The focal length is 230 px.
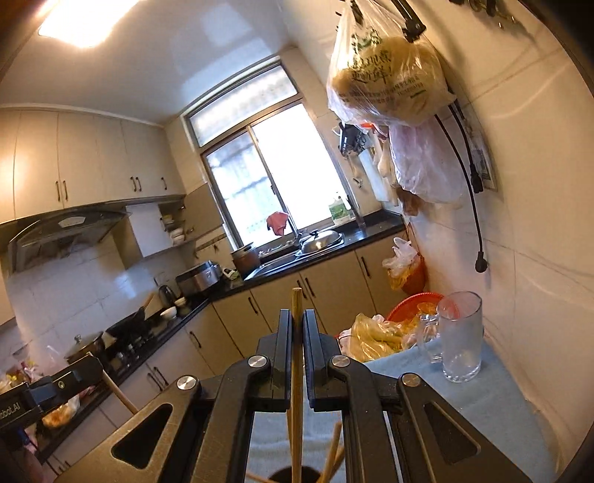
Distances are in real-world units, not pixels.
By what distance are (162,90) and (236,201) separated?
130.8 centimetres

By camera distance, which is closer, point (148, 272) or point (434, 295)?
point (434, 295)

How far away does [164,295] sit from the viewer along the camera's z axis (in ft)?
5.355

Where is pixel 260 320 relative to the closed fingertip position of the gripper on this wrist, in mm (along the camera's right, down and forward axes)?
(-226, 409, 1403)

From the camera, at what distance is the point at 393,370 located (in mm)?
391

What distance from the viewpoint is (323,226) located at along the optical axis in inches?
75.32

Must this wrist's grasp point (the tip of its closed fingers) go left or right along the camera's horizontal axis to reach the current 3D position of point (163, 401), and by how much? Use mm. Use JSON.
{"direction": "left", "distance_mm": 42}

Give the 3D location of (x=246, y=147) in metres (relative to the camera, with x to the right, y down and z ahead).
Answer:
(-0.430, -1.009, 1.911)

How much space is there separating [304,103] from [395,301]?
1.703m

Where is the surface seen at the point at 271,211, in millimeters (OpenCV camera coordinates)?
(-193, -404, 2007)

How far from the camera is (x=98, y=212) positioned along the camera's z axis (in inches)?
36.92

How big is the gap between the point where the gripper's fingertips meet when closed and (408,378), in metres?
0.077

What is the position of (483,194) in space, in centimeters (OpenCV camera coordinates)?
(40.3, -13.0, 34.1)

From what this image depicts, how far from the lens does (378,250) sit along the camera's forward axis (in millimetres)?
1256

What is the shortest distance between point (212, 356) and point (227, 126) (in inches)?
79.23

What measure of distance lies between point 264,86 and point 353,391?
239.6cm

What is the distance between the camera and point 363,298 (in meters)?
1.350

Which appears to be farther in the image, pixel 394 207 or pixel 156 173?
pixel 156 173

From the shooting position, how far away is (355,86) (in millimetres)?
316

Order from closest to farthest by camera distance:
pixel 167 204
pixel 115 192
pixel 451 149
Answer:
pixel 451 149
pixel 115 192
pixel 167 204

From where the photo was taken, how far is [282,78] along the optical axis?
1.686m

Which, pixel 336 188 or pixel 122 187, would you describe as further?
pixel 336 188

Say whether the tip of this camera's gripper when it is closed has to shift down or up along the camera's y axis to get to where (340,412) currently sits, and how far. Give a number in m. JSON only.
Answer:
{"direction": "down", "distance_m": 0.256}

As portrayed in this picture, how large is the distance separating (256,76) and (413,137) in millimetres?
2065

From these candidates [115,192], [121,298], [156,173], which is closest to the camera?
[115,192]

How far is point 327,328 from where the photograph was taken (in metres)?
1.454

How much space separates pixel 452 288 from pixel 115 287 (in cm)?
202.2
